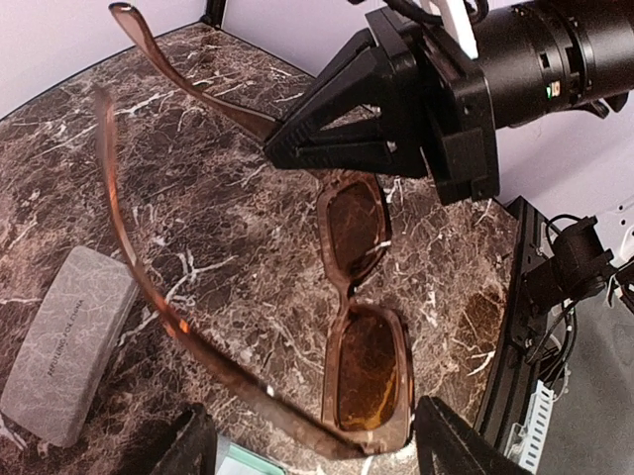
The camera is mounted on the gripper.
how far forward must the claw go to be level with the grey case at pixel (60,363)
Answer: about 3.1 in
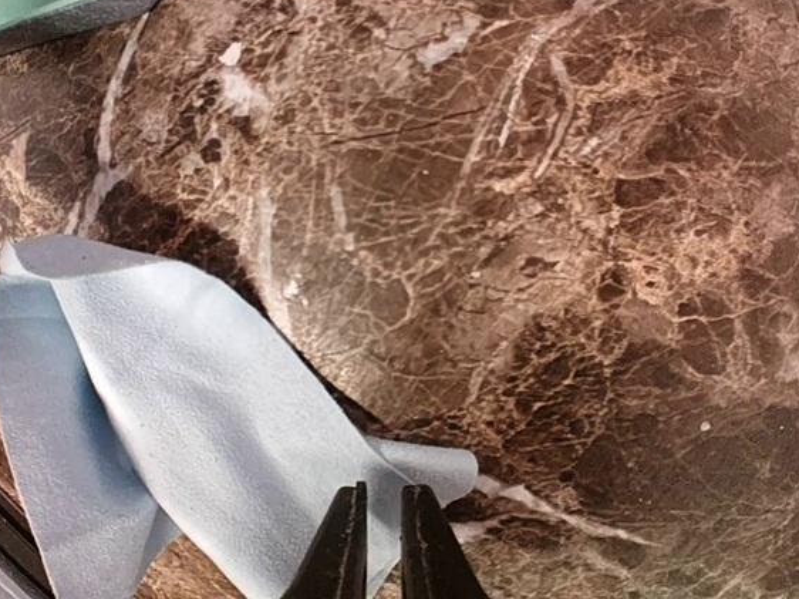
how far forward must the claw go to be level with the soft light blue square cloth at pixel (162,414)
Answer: about 0.3 in
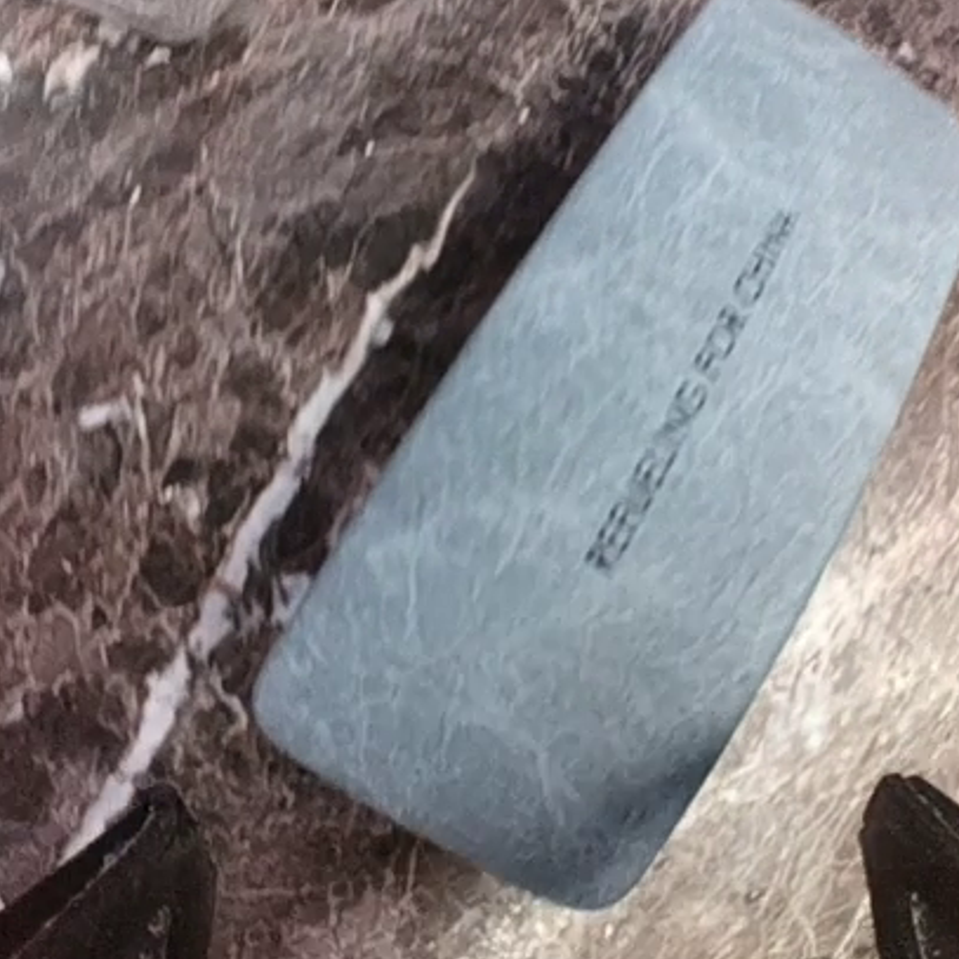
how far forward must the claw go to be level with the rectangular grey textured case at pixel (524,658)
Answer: about 1.0 in
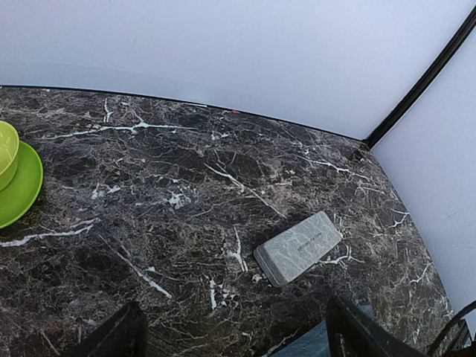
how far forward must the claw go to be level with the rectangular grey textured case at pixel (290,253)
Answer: about 8.3 in
